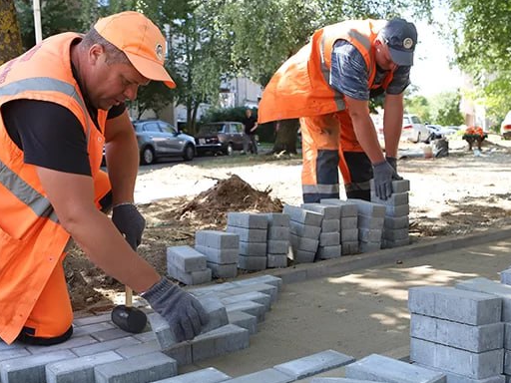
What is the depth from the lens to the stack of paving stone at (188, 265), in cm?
451.6
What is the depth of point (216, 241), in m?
4.621
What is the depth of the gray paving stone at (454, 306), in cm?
264.3
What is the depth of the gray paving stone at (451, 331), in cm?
264.6
